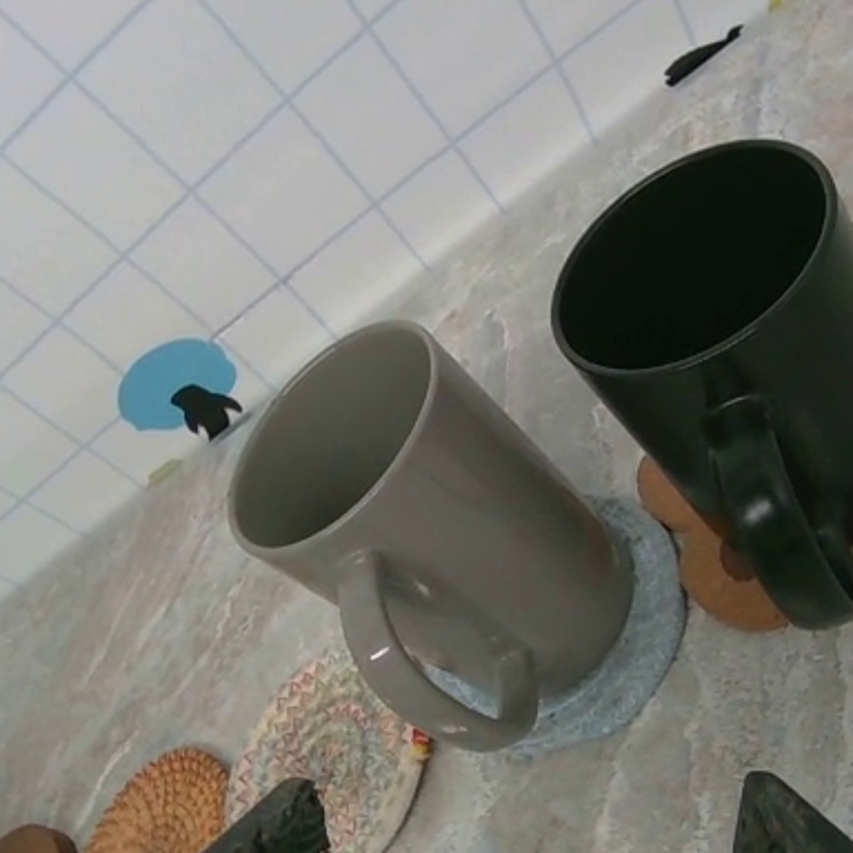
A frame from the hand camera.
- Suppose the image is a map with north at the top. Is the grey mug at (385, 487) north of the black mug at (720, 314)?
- no
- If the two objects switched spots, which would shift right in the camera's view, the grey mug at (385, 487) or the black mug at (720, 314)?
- the grey mug
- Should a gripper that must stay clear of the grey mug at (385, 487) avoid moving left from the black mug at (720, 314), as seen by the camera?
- yes
